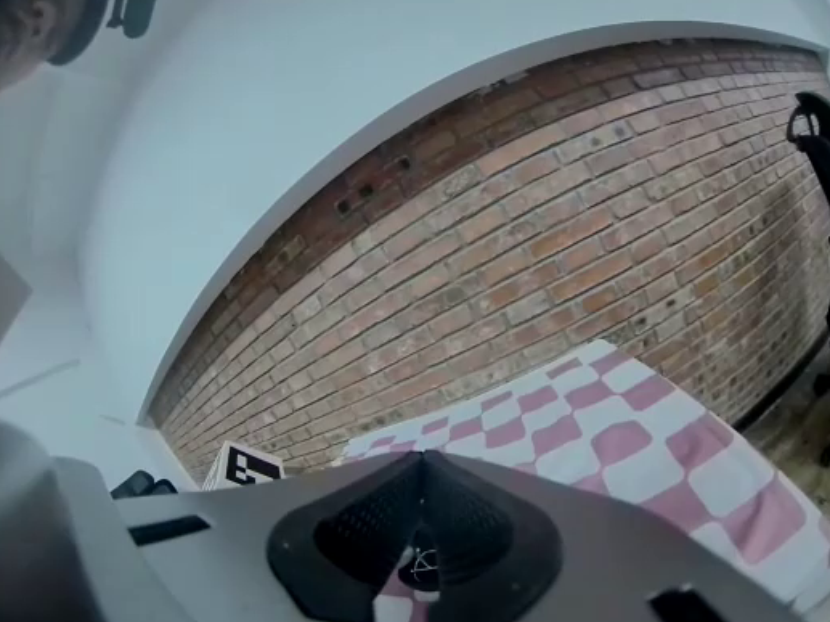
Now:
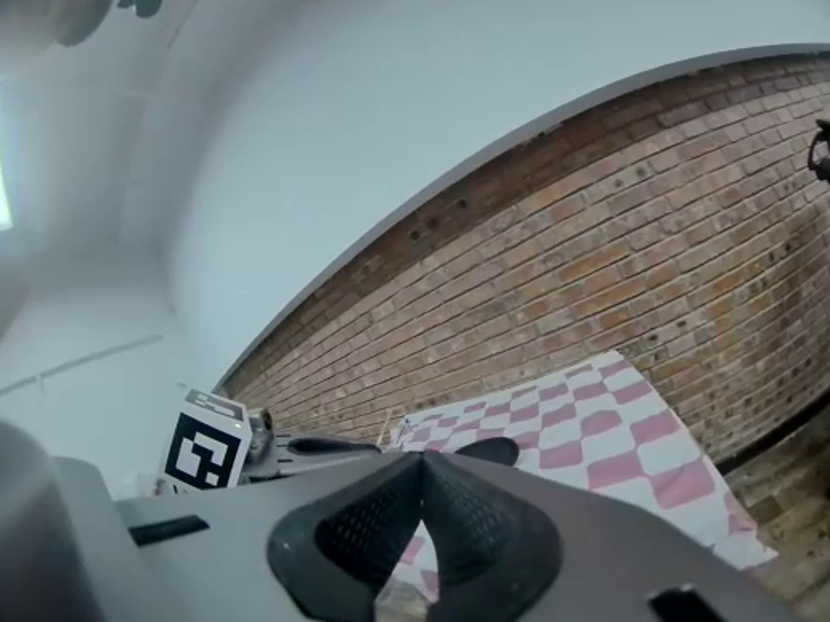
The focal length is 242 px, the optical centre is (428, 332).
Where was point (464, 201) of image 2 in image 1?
[407, 161]
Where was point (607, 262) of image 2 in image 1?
[588, 233]
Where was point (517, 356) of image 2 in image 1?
[483, 355]
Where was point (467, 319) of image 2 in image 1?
[416, 312]
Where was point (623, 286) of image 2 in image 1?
[607, 262]
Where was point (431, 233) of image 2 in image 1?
[364, 203]
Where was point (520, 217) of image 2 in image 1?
[480, 178]
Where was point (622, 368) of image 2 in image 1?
[621, 361]
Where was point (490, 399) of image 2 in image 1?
[454, 413]
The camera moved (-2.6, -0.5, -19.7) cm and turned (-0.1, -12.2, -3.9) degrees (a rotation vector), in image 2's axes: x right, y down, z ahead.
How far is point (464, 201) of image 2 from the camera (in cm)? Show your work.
Same point in image 1: (407, 161)
Lens distortion: too large to triangulate
Depth: about 72.1 cm
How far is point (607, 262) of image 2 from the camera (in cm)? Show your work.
Same point in image 1: (588, 233)
Lens distortion: too large to triangulate
Depth: about 60.2 cm
